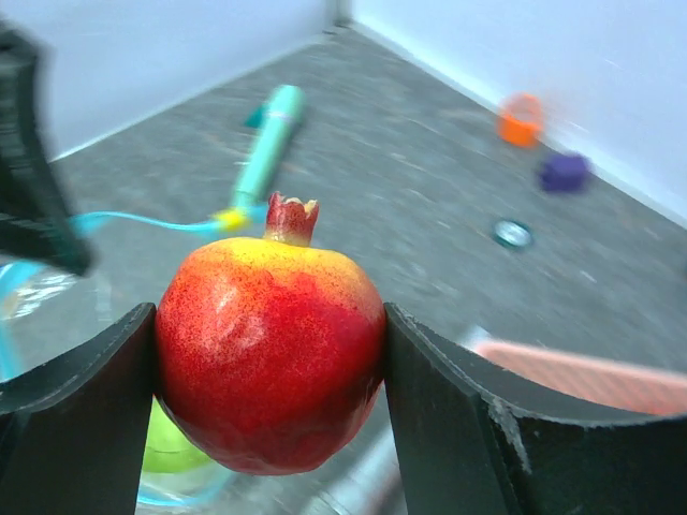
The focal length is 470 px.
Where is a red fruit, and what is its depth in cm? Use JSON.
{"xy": [271, 317], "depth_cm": 11.3}
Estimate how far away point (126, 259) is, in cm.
54.7
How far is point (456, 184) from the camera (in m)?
0.554
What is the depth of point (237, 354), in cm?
11.0
